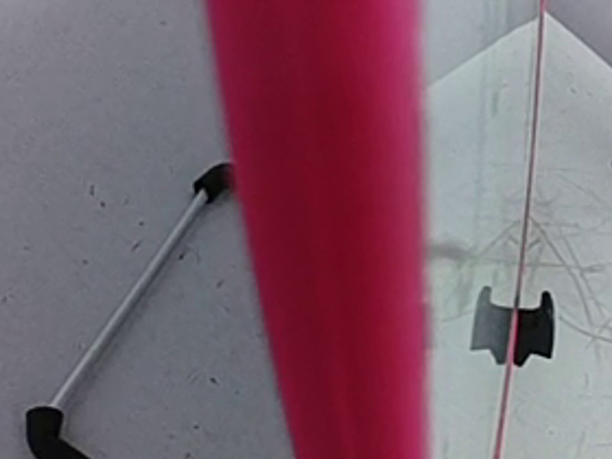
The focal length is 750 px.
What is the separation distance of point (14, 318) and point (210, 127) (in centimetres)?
13.8

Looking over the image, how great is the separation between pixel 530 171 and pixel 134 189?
0.254 meters

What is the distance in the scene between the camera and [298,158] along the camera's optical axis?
0.123 ft

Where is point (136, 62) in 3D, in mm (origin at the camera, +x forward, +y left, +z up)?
(347, 83, 79)

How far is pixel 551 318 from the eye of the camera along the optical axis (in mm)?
365

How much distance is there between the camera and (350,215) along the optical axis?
0.125 feet

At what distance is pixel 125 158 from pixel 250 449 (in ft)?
0.434

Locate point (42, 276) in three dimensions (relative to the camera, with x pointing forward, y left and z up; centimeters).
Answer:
(25.7, 9.5, -1.7)

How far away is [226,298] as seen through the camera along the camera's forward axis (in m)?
0.288

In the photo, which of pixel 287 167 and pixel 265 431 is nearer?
pixel 287 167

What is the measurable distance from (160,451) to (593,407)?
21.4 cm

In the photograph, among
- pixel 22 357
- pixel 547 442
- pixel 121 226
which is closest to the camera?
pixel 22 357

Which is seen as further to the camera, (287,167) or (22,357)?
(22,357)

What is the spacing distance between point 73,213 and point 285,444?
0.386 ft

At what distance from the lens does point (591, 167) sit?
48.5cm

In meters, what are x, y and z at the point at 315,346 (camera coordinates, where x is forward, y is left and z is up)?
(0.041, 0.000, -0.006)

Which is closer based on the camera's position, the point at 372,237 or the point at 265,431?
the point at 372,237

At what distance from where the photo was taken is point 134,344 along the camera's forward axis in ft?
0.843

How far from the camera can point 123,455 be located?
23.0cm

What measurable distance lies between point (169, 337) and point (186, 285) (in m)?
0.026

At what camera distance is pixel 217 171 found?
320 mm

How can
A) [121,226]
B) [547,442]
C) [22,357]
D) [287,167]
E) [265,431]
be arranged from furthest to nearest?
[547,442] → [121,226] → [265,431] → [22,357] → [287,167]

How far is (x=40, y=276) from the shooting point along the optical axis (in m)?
0.257
